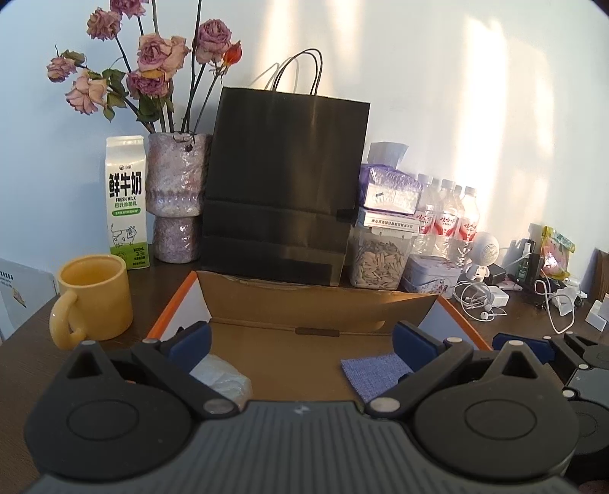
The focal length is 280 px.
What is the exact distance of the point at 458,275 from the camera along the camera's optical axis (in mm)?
511

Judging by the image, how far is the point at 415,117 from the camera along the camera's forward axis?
522 mm

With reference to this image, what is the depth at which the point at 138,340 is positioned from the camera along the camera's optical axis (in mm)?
287

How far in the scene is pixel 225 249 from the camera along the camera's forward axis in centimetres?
49.3

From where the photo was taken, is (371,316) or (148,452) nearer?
(148,452)

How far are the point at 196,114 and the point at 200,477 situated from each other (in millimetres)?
571

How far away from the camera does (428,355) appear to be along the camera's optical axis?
3.95 inches

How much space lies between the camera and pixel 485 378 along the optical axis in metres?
0.06

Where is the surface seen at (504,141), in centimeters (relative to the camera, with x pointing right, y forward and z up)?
(50.6, 53.5, 28.2)

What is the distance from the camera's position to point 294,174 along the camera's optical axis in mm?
457

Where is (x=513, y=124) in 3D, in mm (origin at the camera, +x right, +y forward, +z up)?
(539, 518, 329)

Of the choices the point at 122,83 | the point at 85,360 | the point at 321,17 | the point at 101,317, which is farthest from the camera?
the point at 321,17

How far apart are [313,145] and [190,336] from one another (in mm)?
400

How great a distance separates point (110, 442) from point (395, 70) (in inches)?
26.00

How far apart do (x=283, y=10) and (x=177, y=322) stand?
2.003ft

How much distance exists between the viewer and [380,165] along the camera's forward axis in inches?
17.87

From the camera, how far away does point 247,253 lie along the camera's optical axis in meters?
0.50

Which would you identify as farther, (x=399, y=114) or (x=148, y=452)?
(x=399, y=114)

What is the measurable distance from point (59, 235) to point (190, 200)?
506mm

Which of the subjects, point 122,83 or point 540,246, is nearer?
point 122,83

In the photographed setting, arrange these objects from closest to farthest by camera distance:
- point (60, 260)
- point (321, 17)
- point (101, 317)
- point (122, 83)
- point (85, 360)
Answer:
1. point (85, 360)
2. point (101, 317)
3. point (122, 83)
4. point (321, 17)
5. point (60, 260)

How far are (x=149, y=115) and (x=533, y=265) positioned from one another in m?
0.96

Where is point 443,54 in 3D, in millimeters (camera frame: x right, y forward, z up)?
(319, 465, 452)
